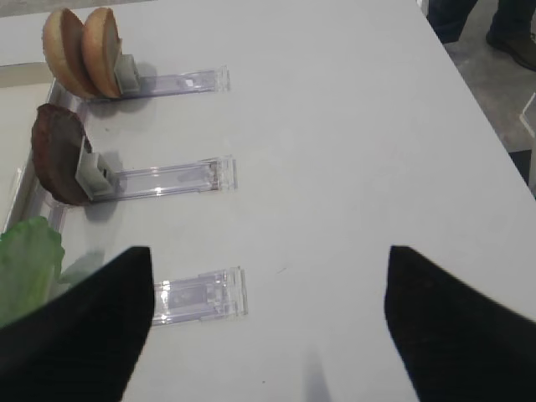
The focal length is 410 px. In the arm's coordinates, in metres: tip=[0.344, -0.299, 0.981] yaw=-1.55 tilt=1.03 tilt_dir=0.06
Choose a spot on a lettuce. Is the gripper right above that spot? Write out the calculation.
Lettuce: at (26, 259)
Going straight down, the gripper lands at: (287, 397)
Error right in the picture ≈ -0.160 m
Error up in the picture ≈ 0.067 m
Picture right, in the arm's axes = (cos(yaw), sin(yaw)) = (cos(-1.55), sin(-1.55)) = (0.021, -1.000)
Picture up, in the arm's axes = (-sin(yaw), cos(yaw)) = (1.000, 0.021)
Move = error right × picture right + error up × picture up = -0.160 × (0.021, -1.000) + 0.067 × (1.000, 0.021) = (0.064, 0.161) m
Target = tip + move = (0.344, -0.299) + (0.064, 0.161) = (0.408, -0.138) m
Length of the move = √(0.064² + 0.161²) = 0.173 m
Lined up (within 0.02 m)? 0.173 ≥ 0.02, so no
